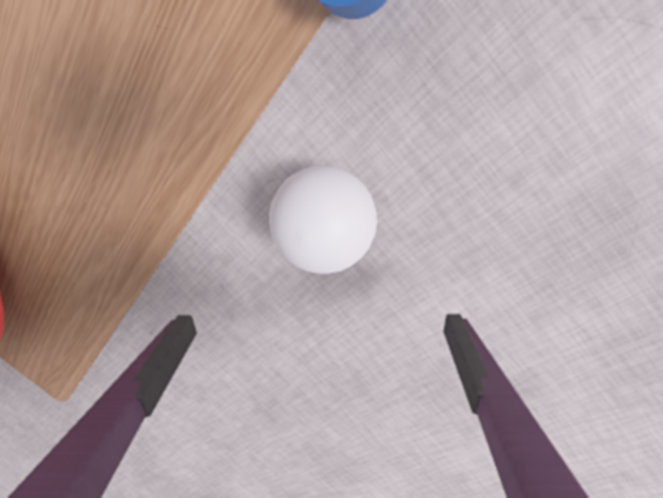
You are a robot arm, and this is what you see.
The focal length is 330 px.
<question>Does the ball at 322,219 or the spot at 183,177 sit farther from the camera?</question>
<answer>The spot at 183,177</answer>
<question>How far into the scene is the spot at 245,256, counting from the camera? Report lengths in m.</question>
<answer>0.181m</answer>
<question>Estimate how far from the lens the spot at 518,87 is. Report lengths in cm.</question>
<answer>11.7cm</answer>
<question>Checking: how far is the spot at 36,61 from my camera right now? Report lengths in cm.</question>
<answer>16.8cm</answer>
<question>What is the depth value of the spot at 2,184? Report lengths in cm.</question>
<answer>20.8cm</answer>
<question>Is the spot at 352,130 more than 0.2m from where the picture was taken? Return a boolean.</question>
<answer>False</answer>
